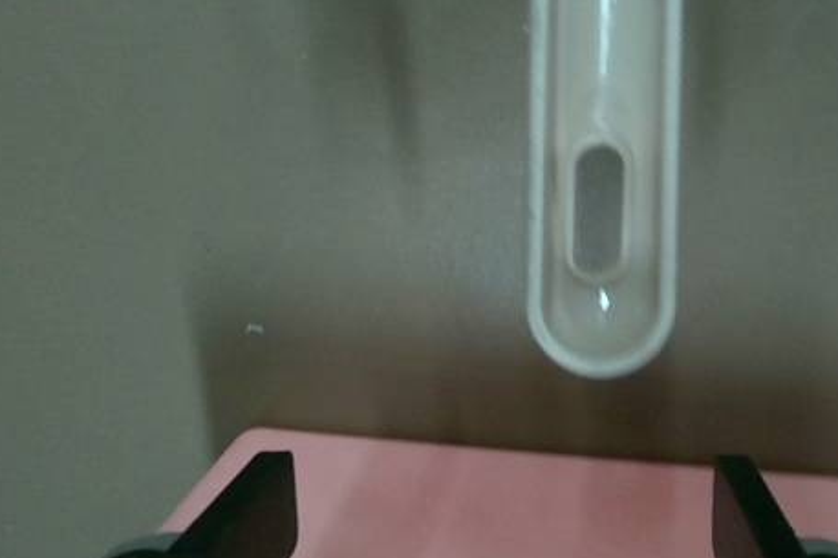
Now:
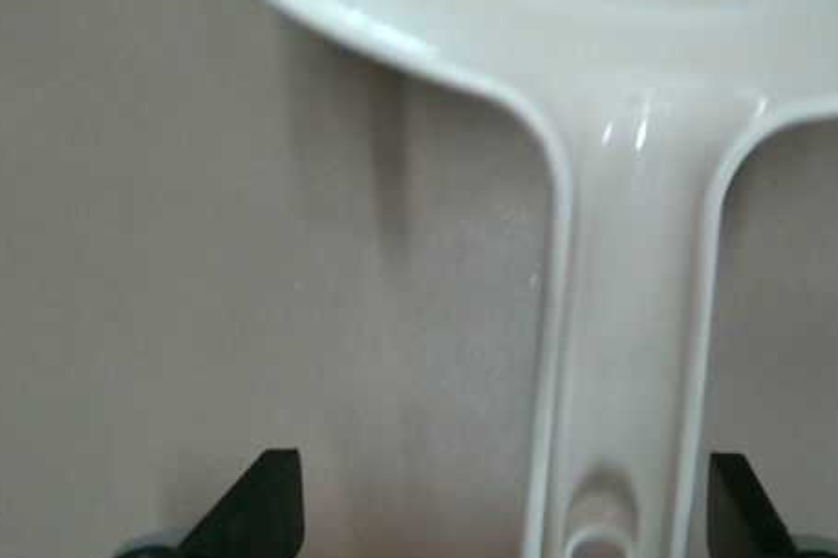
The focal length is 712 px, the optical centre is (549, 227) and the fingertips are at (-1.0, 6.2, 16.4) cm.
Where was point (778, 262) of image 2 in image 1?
out of view
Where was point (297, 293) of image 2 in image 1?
[302, 66]
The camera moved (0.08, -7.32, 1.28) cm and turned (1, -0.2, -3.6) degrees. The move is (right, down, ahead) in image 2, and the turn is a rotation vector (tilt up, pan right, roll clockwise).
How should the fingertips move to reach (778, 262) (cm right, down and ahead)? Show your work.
Same point in image 1: out of view, so can't triangulate
Depth by eye ≈ 19.9 cm
Right of the camera = (x − centre x) × depth / focal length = (778 − 549) × 19.9 / 712 = 6.4 cm
Down from the camera = (y − centre y) × depth / focal length = (262 − 227) × 19.9 / 712 = 1.0 cm
Offset = (right, down, depth) − fingertips = (6.4, 1.0, 19.9) − (-1.0, 6.2, 16.4) = (7.4, -5.2, 3.5) cm
Between the fingers? no
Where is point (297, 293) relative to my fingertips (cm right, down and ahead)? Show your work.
Same point in image 1: (302, 66)
Lens distortion: small
Corrected for the turn = (302, 66) rotated by (-1, 0.2, 3.6) degrees = (316, 64)
Disparity in y = 64 − 293 = -229 px
Pixels from centre = 64 − 227 = -163 px
Depth = (focal length × move down − pixels from centre × move ahead) / disparity = (712 × (-7.32) − (-163) × 1.28) / (-229) = (-5211.84 − (-208.64)) / (-229) = -5003.2 / (-229) = 21.8 cm
Right of the camera = (x − centre x) × depth / focal length = (297 − 549) × 21.8 / 712 = -7.7 cm
Down from the camera = (y − centre y) × depth / focal length = (293 − 227) × 21.8 / 712 = 2.0 cm
Offset = (right, down, depth) − fingertips = (-7.7, 2.0, 21.8) − (-1.0, 6.2, 16.4) = (-6.7, -4.2, 5.4) cm
Between the fingers? no
